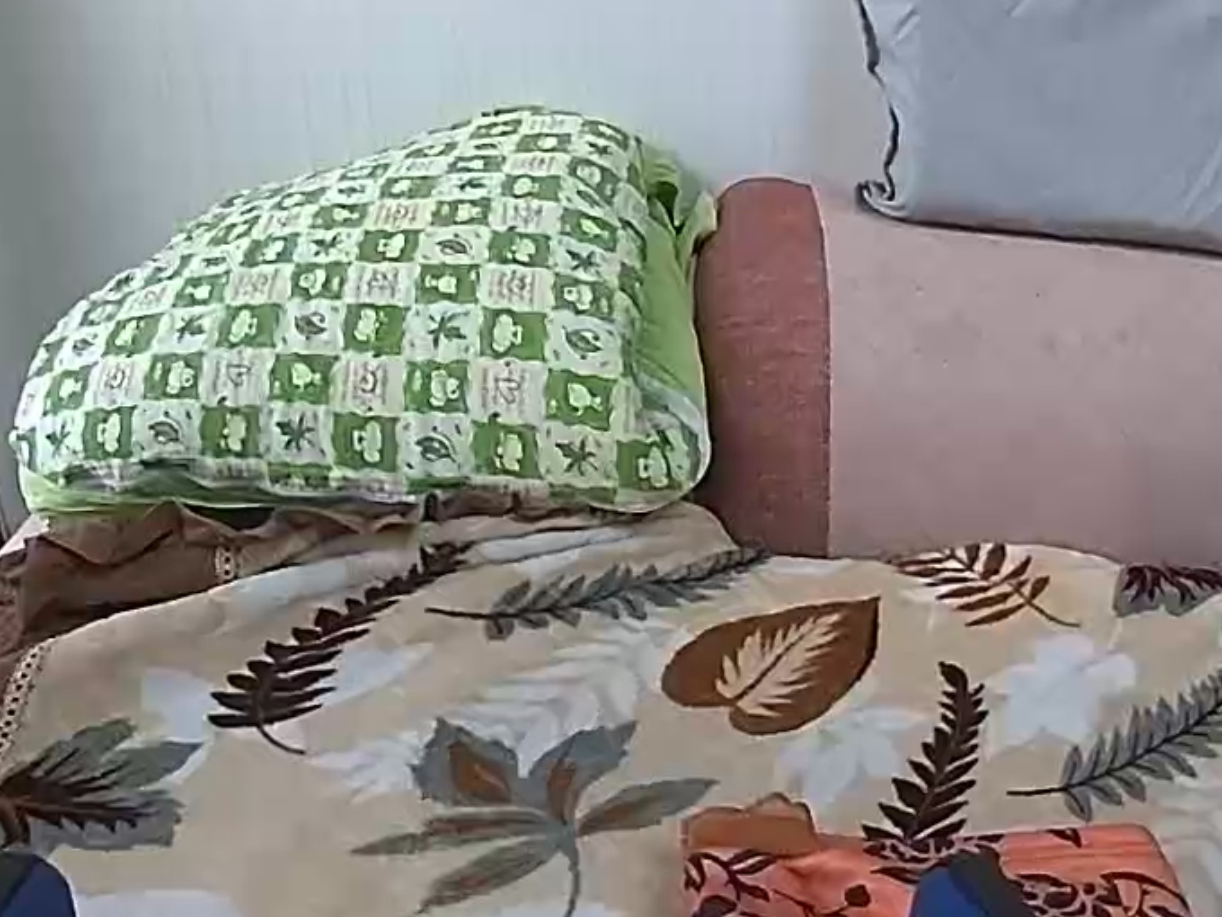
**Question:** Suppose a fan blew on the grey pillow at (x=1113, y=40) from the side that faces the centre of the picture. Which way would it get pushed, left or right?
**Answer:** right

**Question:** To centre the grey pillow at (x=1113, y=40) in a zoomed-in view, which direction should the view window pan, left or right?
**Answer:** right

